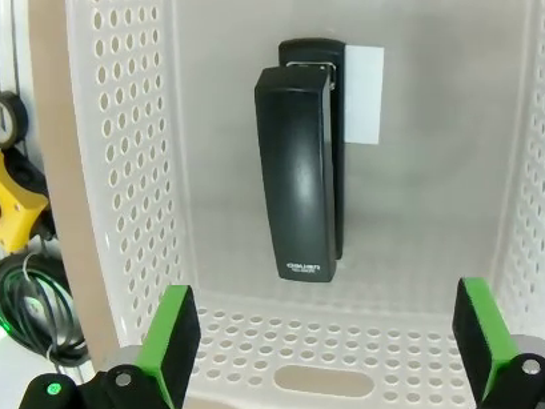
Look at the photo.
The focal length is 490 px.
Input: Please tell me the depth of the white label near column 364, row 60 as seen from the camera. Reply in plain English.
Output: The distance from the camera to the white label near column 364, row 60 is 23.6cm.
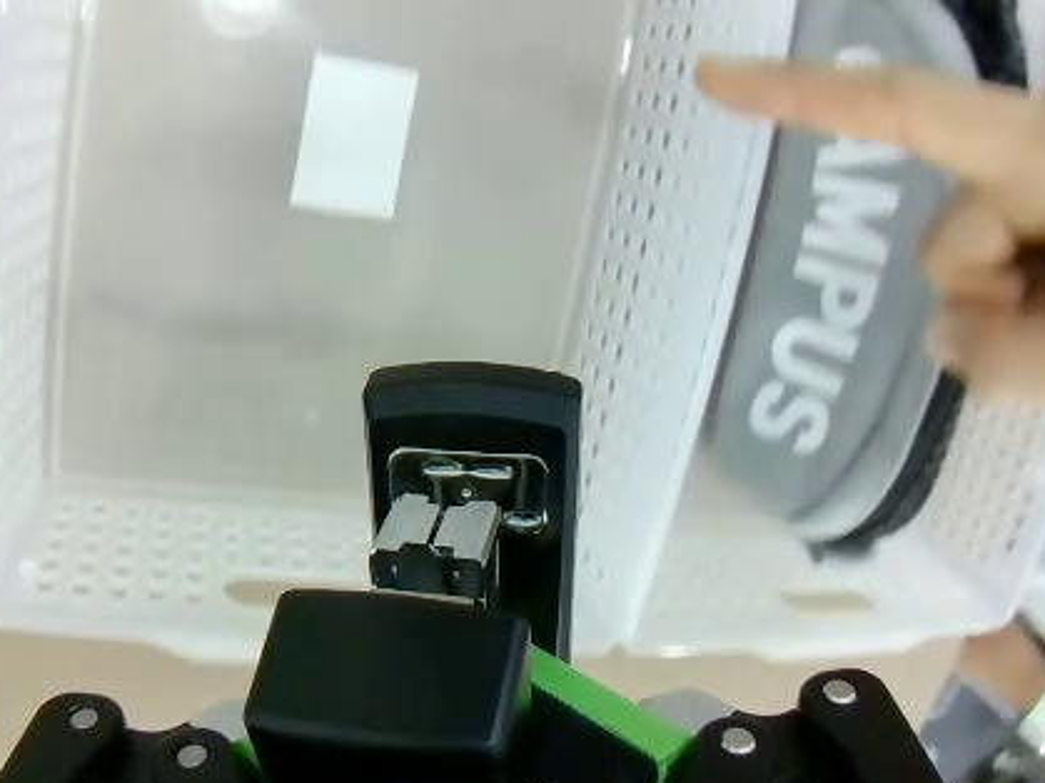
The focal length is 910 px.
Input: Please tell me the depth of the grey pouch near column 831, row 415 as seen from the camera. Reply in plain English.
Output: The distance from the camera to the grey pouch near column 831, row 415 is 30.4cm.
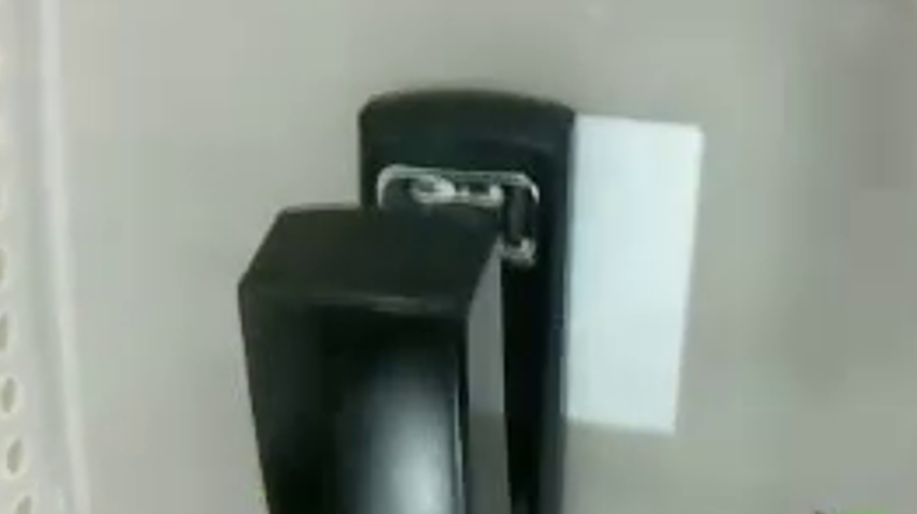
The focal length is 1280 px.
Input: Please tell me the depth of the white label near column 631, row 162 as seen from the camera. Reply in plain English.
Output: The distance from the camera to the white label near column 631, row 162 is 19.1cm.
